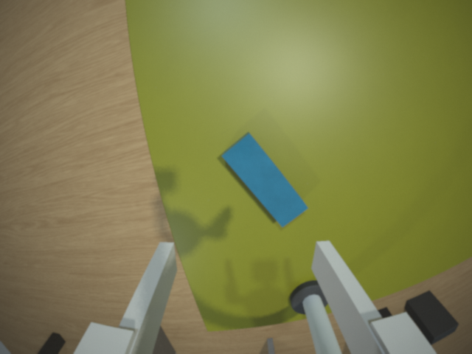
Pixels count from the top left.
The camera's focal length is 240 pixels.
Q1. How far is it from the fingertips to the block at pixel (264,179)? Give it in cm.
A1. 22.3 cm

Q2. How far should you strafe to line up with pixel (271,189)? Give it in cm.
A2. 5.3 cm right

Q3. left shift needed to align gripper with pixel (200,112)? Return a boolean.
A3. true

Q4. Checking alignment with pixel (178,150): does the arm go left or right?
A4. left

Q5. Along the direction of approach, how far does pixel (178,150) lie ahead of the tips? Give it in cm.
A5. 26.3 cm

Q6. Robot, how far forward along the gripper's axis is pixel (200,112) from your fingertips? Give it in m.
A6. 0.262 m

